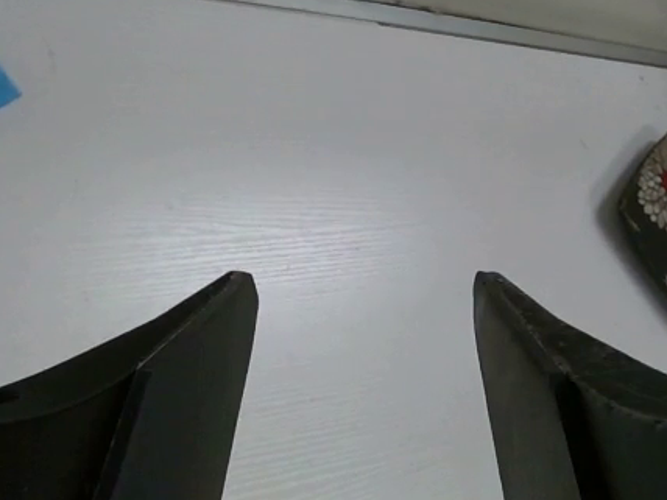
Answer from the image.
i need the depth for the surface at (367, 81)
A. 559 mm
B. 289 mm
A
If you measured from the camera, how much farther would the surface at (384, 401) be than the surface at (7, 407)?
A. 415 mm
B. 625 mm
A
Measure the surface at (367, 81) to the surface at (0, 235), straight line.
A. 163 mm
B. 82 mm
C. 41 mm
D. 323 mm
D
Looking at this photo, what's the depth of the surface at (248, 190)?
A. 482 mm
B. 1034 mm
A
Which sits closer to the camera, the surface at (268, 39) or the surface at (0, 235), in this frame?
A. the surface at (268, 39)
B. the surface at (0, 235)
B
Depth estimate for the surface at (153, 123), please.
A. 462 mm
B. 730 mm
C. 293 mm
A
